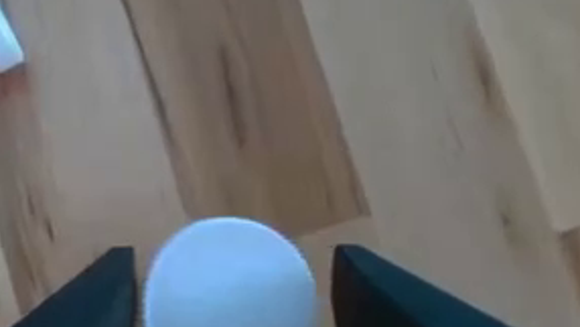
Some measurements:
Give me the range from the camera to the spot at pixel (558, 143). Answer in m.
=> approximately 0.183 m
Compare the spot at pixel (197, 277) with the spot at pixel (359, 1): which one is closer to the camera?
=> the spot at pixel (197, 277)
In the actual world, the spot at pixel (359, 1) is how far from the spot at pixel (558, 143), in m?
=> approximately 0.063 m
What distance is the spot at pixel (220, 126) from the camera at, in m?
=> approximately 0.163 m
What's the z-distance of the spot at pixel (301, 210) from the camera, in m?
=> approximately 0.165 m
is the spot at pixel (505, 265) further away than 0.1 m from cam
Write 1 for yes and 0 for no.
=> 1
